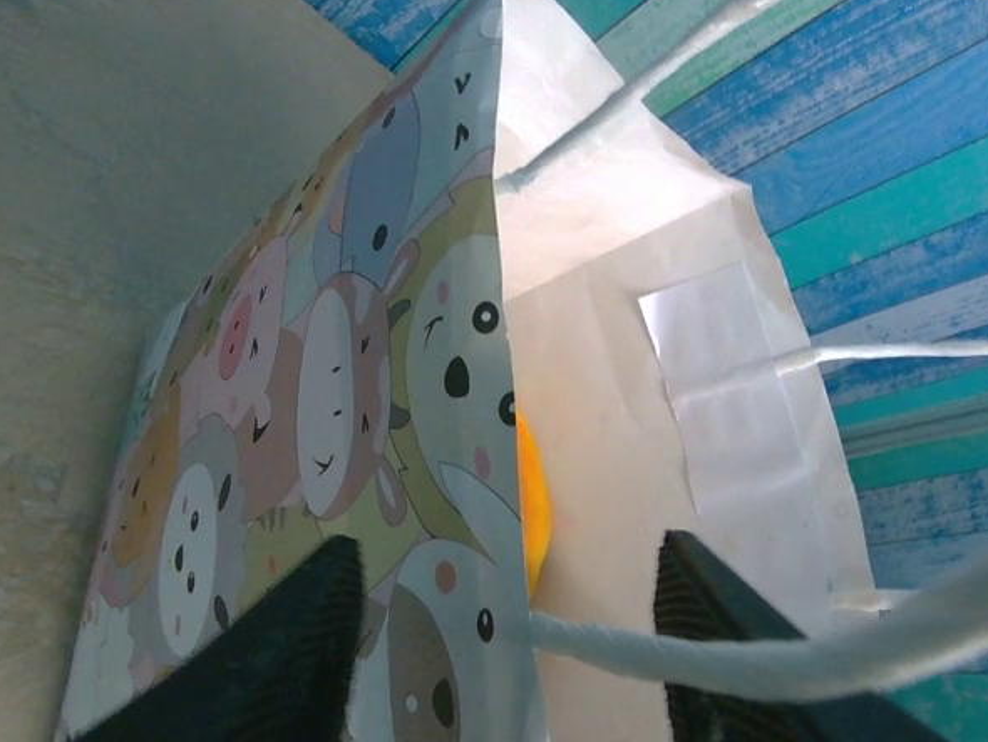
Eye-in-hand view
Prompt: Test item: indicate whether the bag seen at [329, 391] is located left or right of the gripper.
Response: left

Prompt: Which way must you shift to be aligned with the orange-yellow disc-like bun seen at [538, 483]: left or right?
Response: right

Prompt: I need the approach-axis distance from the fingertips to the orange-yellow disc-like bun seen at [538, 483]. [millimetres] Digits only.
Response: 129

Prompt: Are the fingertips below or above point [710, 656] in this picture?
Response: above

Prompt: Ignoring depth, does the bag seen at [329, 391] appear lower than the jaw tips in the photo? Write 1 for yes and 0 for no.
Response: 0

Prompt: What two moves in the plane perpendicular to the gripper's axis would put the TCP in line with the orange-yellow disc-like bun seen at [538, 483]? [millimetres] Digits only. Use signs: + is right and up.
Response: (11, -90)

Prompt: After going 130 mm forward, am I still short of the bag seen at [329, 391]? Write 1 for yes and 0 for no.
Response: 0

